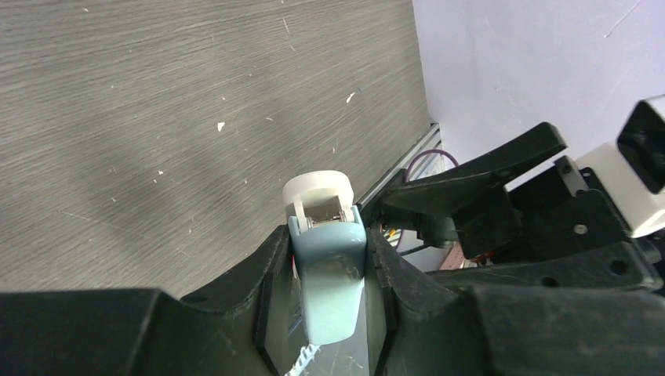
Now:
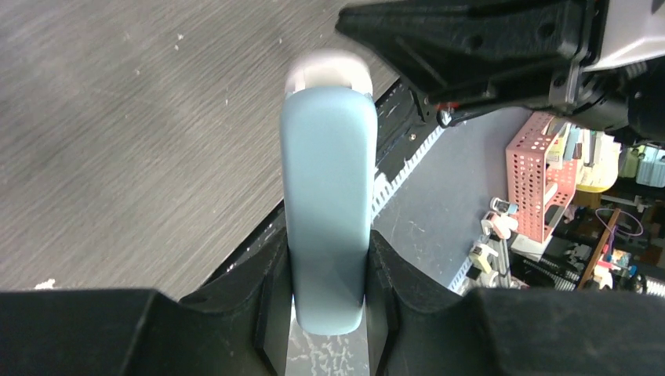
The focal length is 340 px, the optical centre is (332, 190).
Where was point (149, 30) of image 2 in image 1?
[134, 165]
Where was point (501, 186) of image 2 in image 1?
hidden
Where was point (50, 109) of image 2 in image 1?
[14, 229]
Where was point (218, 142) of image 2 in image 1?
[174, 269]
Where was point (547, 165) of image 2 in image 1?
hidden
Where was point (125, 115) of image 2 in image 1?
[89, 239]
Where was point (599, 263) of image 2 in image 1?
out of view
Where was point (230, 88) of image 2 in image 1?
[195, 219]
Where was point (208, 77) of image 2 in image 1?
[178, 208]
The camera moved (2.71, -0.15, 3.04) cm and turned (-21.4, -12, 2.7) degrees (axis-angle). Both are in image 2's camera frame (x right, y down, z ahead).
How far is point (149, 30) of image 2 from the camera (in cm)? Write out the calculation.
In image 1: (134, 165)
Lens distortion: small
Corrected for the turn = (134, 165) rotated by (21.4, 12, -2.7) degrees = (203, 44)
Disparity in x = 203 − 149 = 54 px
Pixels from centre = 203 − 332 = -129 px
Depth = (focal length × move right − pixels from centre × move ahead) ÷ disparity = (340 × 2.71 − (-129) × 3.04) ÷ 54 = (921.4 − (-392.16)) ÷ 54 = 1313.56 ÷ 54 = 24.3 cm
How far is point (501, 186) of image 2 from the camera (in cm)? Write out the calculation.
In image 1: hidden, so can't triangulate
Estimated depth ≈ 77.3 cm
